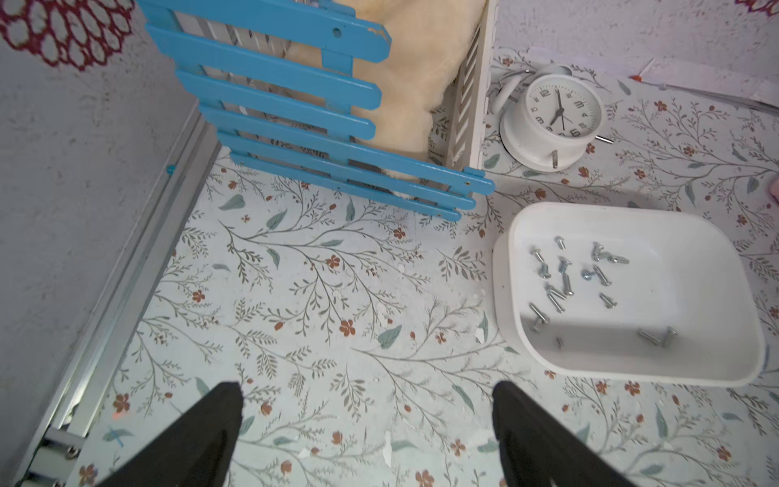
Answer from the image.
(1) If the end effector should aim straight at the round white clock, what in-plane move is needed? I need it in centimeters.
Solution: 23.1 cm right / 5.8 cm up
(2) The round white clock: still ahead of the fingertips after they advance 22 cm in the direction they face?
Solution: Yes
